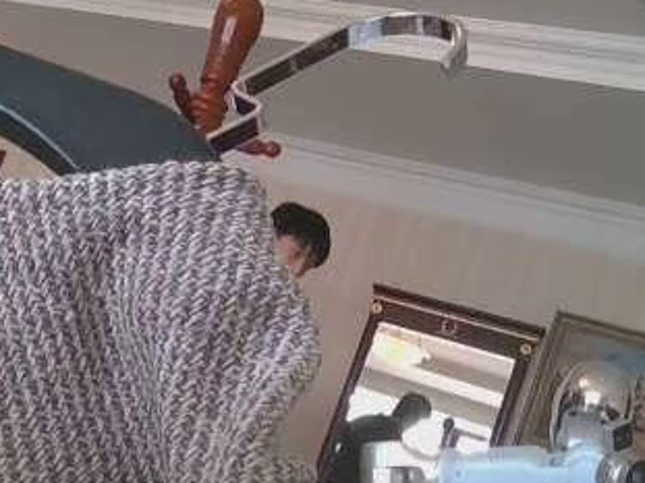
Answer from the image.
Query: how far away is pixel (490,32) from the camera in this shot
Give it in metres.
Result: 2.97
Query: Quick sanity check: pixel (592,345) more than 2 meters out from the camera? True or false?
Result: true
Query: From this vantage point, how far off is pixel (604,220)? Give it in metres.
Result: 3.71
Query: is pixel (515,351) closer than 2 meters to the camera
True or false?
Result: false
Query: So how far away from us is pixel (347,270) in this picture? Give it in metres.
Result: 3.90
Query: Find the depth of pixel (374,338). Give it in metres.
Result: 3.70
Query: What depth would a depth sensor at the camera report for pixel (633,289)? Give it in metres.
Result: 3.59
